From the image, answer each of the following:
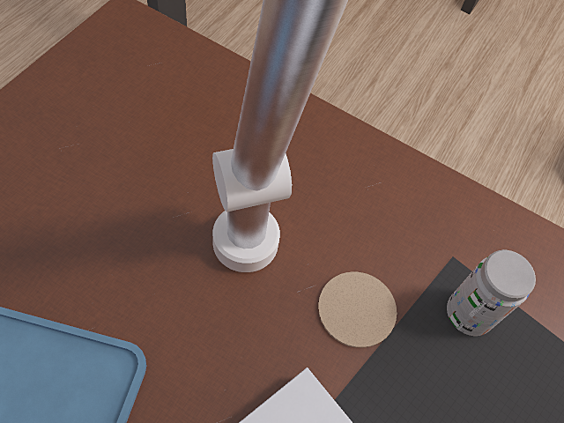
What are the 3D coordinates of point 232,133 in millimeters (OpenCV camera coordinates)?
(-71, -112, 864)

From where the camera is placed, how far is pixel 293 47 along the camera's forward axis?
0.37 metres

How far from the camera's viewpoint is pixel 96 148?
830 mm

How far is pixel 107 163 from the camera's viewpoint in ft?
2.69

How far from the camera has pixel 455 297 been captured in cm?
72.4

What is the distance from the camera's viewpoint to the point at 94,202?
2.583 ft

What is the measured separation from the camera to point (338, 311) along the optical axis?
2.414 feet

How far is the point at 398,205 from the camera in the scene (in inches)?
32.61

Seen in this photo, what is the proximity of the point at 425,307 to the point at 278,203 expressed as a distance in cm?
23.6

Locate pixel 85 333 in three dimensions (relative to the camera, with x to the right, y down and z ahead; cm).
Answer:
(-22.3, 13.9, 69.0)

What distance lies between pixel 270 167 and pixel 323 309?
246 millimetres

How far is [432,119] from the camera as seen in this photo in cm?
211.3

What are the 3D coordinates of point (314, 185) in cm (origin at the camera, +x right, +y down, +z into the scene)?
(4.5, -3.6, 83.2)

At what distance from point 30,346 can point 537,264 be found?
0.64 m

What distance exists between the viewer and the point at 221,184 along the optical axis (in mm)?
624

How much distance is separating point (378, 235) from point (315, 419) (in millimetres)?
269

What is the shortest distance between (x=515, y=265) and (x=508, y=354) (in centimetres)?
14.4

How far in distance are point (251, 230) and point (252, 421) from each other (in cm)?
20.9
